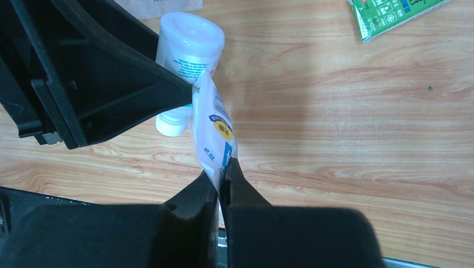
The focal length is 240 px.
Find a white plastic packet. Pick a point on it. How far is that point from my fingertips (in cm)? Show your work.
Where the fingertips would meet: at (225, 164), depth ≈ 14.9 cm
White plastic packet: at (213, 134), depth ≈ 12.8 cm
Forward = object depth - fingertip depth = 12.8 - 14.9 = -2.1 cm
Right of the fingertips ≈ -0.6 cm
Down from the fingertips ≈ -1.9 cm
Distance = √(forward² + right² + down²) = √((-2.1)² + (-0.6)² + (-1.9)²) = 2.9 cm
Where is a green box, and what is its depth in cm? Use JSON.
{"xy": [380, 14], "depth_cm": 16.7}
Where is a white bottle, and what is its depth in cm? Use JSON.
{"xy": [192, 36], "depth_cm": 14.8}
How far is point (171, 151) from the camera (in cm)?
26.4
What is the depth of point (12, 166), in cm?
35.4
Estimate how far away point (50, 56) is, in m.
0.102
